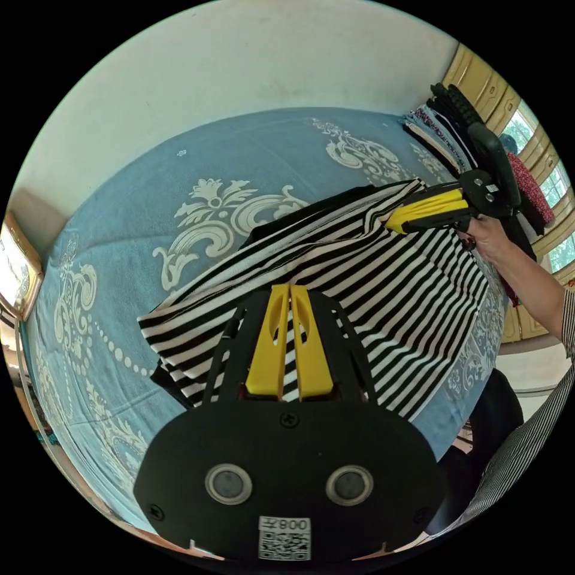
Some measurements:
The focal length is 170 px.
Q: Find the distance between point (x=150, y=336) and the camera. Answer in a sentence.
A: As far as I can tell, point (x=150, y=336) is 14.7 cm from the camera.
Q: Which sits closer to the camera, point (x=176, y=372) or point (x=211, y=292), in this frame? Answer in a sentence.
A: Weighing point (x=176, y=372) against point (x=211, y=292) for camera distance, the nearer is point (x=176, y=372).
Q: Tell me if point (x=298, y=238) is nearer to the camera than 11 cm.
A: no
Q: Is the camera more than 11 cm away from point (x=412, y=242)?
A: yes
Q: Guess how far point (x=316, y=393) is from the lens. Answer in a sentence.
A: As far as I can tell, point (x=316, y=393) is 6.1 cm from the camera.
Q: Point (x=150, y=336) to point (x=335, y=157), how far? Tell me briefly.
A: distance from point (x=150, y=336) to point (x=335, y=157) is roughly 45.8 cm
